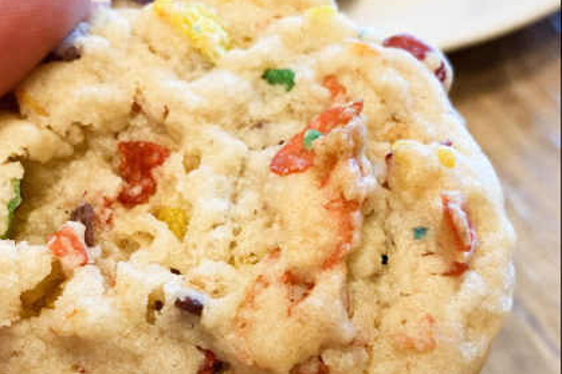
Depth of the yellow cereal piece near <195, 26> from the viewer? 13.4 cm
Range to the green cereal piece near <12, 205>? 12.7 cm
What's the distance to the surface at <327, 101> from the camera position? 13.0 cm
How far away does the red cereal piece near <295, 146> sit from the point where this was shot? 12.4 cm
